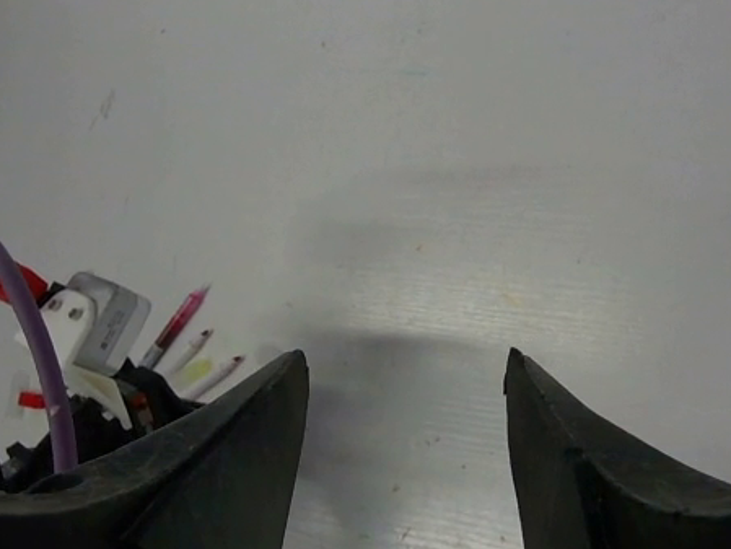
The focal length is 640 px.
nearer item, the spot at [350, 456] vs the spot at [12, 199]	spot at [350, 456]
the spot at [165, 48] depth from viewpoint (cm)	58
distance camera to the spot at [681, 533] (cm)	4
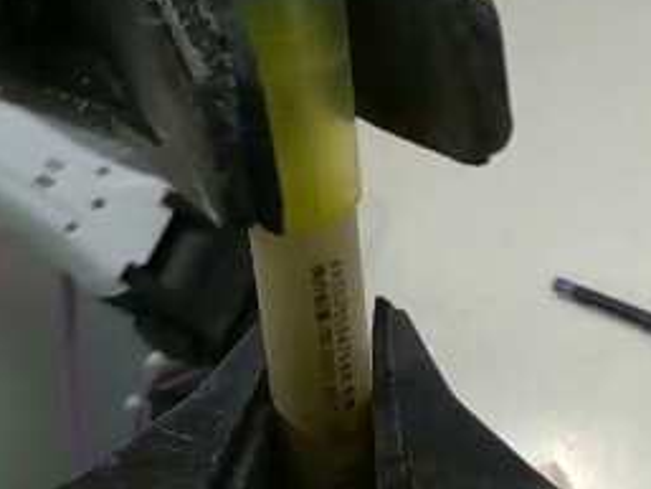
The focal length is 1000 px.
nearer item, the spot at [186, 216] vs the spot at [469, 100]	spot at [469, 100]
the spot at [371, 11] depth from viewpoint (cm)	8
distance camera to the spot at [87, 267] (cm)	52
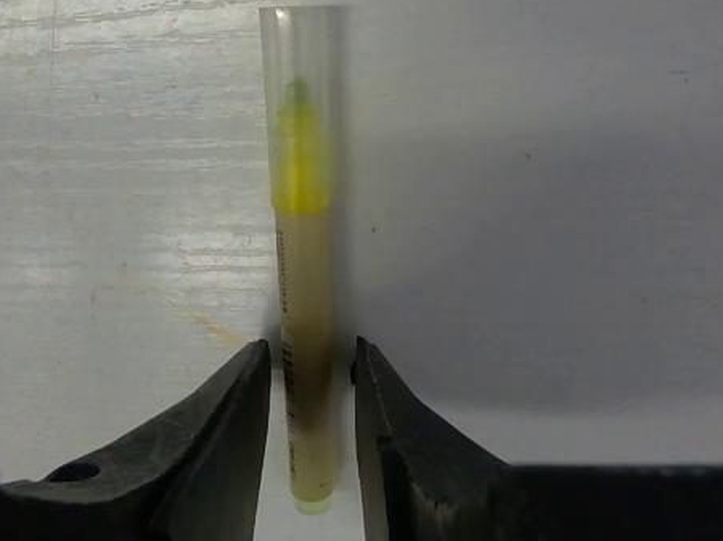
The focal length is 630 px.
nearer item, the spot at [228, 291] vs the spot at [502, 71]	spot at [502, 71]
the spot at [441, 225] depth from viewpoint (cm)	13
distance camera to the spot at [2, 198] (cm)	14
